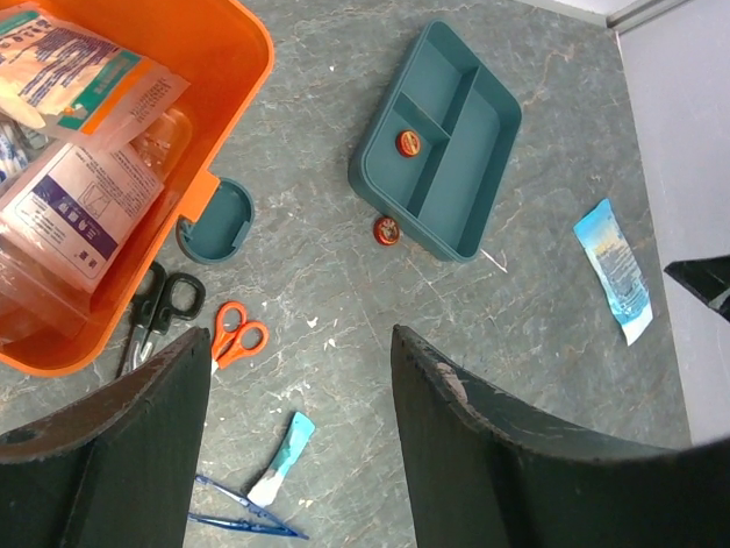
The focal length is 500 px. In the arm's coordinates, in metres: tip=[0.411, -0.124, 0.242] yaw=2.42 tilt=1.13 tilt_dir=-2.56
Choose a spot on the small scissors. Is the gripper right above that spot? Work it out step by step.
Small scissors: pixel (230, 351)
Going straight down, the gripper lands at: (140, 351)
Error right in the image ≈ 0.065 m
Error up in the image ≈ 0.000 m
Image right, in the arm's axes = (cos(yaw), sin(yaw)) = (cos(2.42), sin(2.42)) = (-0.751, 0.661)
Image up, in the arm's axes = (-sin(yaw), cos(yaw)) = (-0.661, -0.751)
Move = error right * image right + error up * image up = 0.065 * (-0.751, 0.661) + 0.000 * (-0.661, -0.751) = (-0.049, 0.043) m
Target = tip + move = (0.411, -0.124) + (-0.049, 0.043) = (0.362, -0.081) m
Length of the move = sqrt((-0.049)^2 + 0.043^2) = 0.065 m
Lined up (within 0.02 m)? 0.065 >= 0.02, so no
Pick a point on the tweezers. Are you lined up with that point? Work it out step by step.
Tweezers: pixel (255, 527)
Going straight down, the gripper lands at: (140, 351)
Error right in the image ≈ 0.089 m
Error up in the image ≈ -0.128 m
Image right, in the arm's axes = (cos(yaw), sin(yaw)) = (cos(2.42), sin(2.42)) = (-0.751, 0.661)
Image up, in the arm's axes = (-sin(yaw), cos(yaw)) = (-0.661, -0.751)
Move = error right * image right + error up * image up = 0.089 * (-0.751, 0.661) + (-0.128) * (-0.661, -0.751) = (0.018, 0.155) m
Target = tip + move = (0.411, -0.124) + (0.018, 0.155) = (0.429, 0.031) m
Length of the move = sqrt(0.018^2 + 0.155^2) = 0.156 m
Lined up (within 0.02 m)? 0.156 >= 0.02, so no
